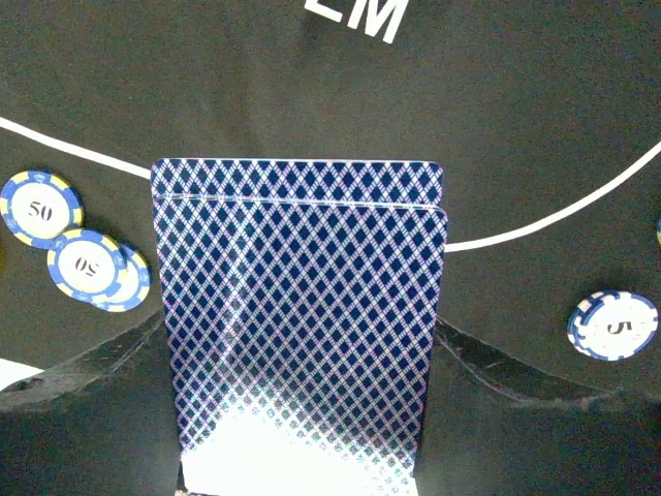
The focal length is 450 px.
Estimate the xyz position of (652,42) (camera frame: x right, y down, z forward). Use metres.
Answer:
(0.143, -0.092, 0.209)

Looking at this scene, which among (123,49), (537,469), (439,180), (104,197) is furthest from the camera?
(104,197)

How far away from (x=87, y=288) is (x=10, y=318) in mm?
53

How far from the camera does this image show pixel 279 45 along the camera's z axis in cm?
19.5

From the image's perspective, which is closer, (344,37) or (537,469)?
(537,469)

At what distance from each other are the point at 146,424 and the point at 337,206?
0.067 m

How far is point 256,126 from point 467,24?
0.103 meters

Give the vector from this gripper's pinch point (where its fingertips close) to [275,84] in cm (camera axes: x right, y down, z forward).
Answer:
(-1.3, -9.2, 5.1)

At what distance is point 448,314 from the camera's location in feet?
0.812

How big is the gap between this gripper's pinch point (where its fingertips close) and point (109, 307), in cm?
13.1

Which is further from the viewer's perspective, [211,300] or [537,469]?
[211,300]

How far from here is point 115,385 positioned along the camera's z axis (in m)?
0.074

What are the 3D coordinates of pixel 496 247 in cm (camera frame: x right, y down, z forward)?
(8.5, 0.0, 23.7)

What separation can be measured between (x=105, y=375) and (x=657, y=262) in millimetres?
272

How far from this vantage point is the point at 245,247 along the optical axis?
0.096 m

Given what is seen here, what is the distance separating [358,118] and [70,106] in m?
0.133

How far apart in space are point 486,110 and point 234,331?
168mm

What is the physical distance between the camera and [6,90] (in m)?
0.190

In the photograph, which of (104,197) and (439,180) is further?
(104,197)

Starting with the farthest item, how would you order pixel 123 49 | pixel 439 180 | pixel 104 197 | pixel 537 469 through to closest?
pixel 104 197, pixel 123 49, pixel 439 180, pixel 537 469

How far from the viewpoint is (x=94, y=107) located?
196mm

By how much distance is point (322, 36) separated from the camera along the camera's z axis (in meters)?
0.195

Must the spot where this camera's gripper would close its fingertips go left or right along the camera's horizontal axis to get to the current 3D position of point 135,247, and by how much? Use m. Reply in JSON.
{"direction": "left", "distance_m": 0.087}

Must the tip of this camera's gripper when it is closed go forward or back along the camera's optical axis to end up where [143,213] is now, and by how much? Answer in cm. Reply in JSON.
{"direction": "forward", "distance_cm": 6.6}

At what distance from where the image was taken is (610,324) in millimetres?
247

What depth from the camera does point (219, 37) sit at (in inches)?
7.54

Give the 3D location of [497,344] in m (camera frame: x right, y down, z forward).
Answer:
(0.093, 0.054, 0.257)
